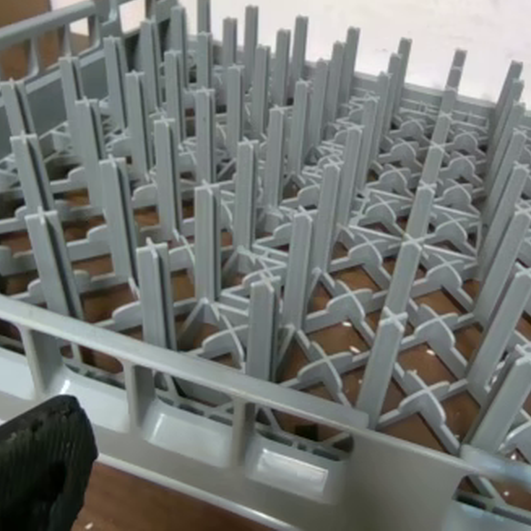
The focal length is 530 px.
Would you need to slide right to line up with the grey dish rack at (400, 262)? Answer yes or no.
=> yes
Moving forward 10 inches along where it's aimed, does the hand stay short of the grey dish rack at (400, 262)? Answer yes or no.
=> no
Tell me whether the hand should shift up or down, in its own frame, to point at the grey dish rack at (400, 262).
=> down
